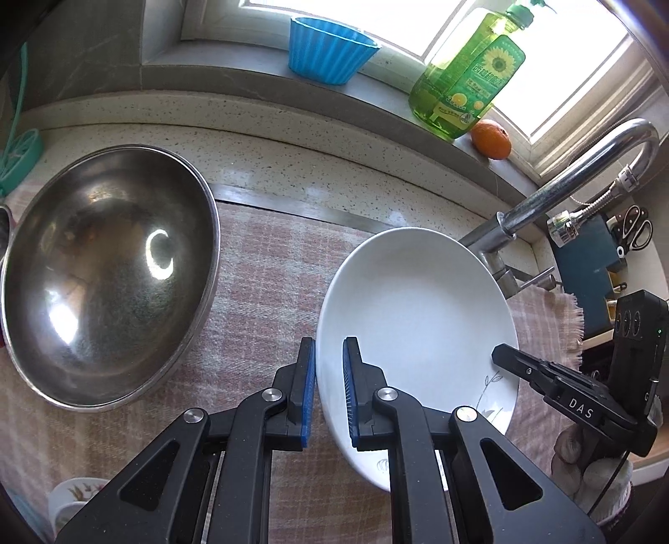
The estimated depth of the point at <386, 80> from the camera is 305 mm.
The distance separating the point at <149, 295> and the point at <185, 161> is roughly 76 mm.
The estimated depth of the point at <323, 334> from the camera is 124 mm.
The direct distance between the point at <196, 218> and the point at <386, 80> works out to 369 mm.
The estimated depth of the point at <271, 96> from the camera is 242 mm.
From the viewpoint of this photo, the point at <196, 218> is 115 mm away.
Comparing the point at <185, 161> and the point at <321, 292>, the smaller distance from the camera belongs to the point at <185, 161>.
